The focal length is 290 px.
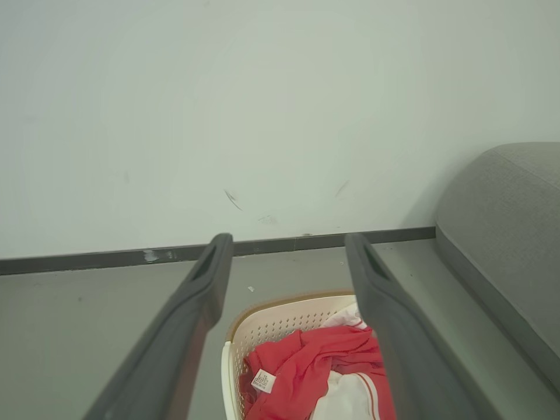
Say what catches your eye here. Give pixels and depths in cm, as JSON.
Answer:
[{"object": "basket", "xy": [263, 329], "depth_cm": 46.7}]

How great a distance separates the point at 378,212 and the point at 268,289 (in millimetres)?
345

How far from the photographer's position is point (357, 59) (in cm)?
50.0

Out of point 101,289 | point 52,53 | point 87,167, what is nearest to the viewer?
point 52,53

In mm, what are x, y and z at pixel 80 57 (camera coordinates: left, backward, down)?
(304, -434, -233)

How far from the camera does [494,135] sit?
0.64m

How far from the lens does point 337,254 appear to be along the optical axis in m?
0.77

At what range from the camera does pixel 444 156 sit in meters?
0.66

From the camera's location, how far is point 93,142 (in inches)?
20.29

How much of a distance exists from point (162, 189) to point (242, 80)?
0.27 meters

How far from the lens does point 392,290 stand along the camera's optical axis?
2.97 inches

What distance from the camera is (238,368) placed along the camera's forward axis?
0.45 meters

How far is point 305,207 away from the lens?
0.69m

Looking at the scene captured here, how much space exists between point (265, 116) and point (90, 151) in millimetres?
324

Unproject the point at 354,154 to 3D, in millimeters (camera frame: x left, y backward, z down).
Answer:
(-166, -623, -122)

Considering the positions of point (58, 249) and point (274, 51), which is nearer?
point (274, 51)

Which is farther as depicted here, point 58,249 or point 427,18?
point 58,249

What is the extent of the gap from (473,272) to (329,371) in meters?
0.42
